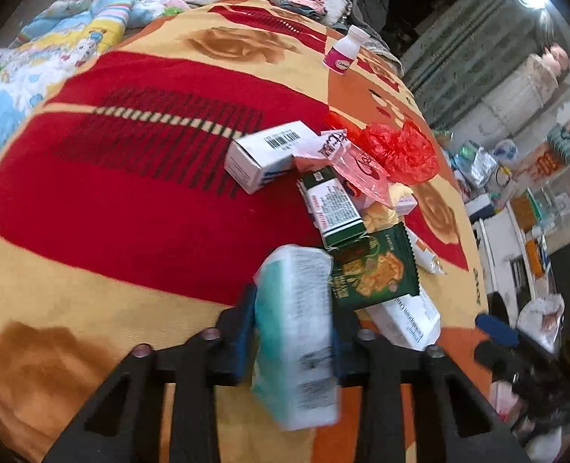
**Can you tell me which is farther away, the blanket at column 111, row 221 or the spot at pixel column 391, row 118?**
the spot at pixel column 391, row 118

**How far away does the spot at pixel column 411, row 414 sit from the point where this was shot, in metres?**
0.131 metres

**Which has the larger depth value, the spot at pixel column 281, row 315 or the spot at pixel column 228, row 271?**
the spot at pixel column 228, row 271

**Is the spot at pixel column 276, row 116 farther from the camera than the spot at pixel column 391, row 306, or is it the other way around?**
the spot at pixel column 276, row 116

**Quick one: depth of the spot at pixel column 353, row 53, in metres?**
0.328 metres

